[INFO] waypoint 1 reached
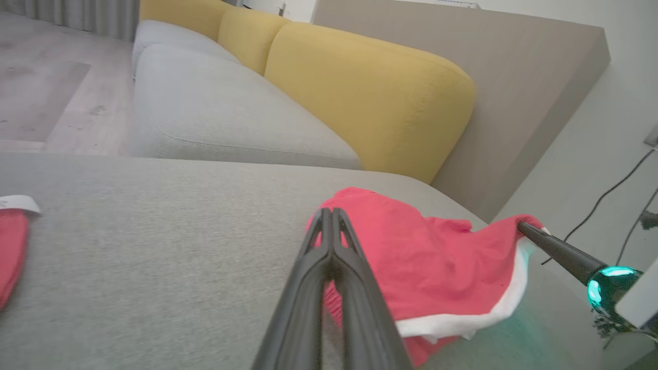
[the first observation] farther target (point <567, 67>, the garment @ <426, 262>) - point <567, 67>
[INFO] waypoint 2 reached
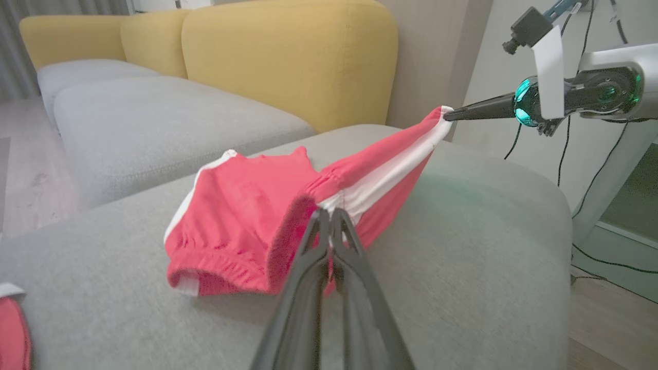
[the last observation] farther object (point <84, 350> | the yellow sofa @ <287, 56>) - the yellow sofa @ <287, 56>
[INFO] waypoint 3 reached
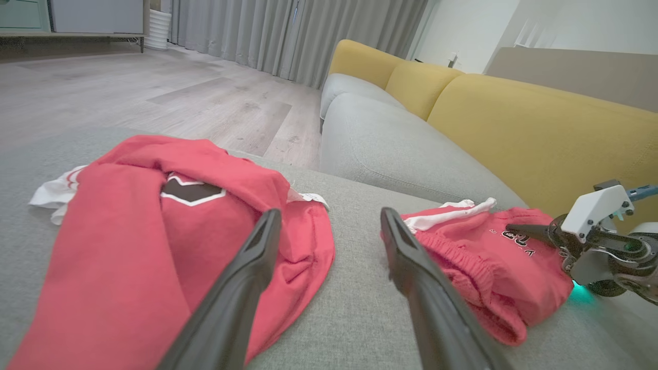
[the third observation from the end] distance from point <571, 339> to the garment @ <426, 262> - 10.0 inches
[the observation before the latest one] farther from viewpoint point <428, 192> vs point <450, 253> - point <428, 192>
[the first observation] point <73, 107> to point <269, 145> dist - 43.9 inches
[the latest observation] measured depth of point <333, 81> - 77.2 inches
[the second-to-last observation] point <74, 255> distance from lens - 8.8 inches
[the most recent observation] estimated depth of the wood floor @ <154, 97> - 55.4 inches
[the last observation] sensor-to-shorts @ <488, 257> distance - 7.6 inches
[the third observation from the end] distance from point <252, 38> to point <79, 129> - 42.7 inches
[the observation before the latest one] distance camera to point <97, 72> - 51.0 inches
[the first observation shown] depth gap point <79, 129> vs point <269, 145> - 13.8 inches
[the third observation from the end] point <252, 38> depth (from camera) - 61.3 inches
